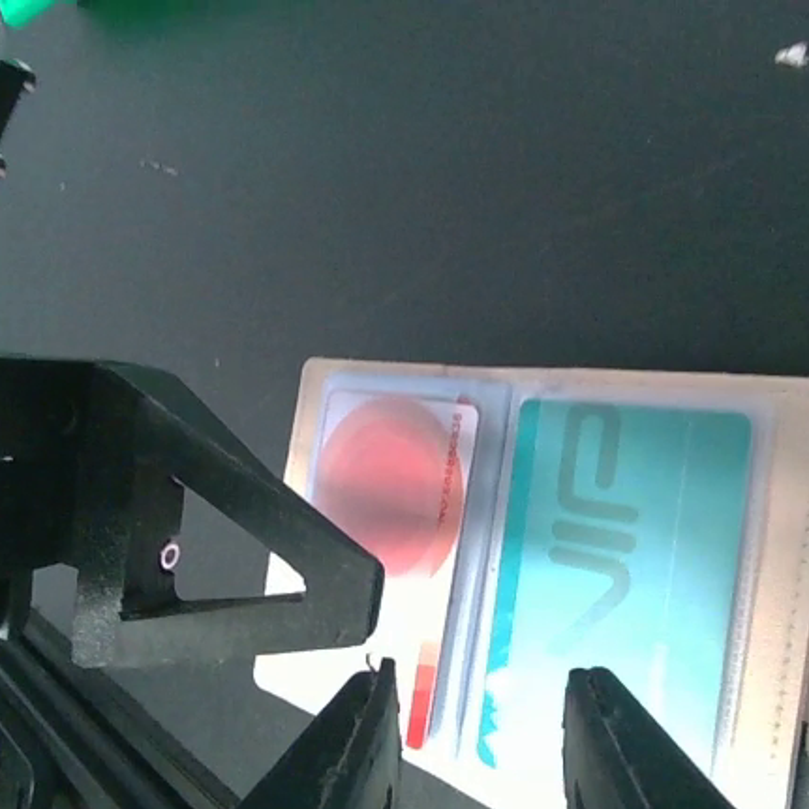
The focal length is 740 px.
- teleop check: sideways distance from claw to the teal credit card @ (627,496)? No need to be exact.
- 0.03 meters right.
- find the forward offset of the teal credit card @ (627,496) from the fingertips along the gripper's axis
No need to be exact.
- 0.06 meters.
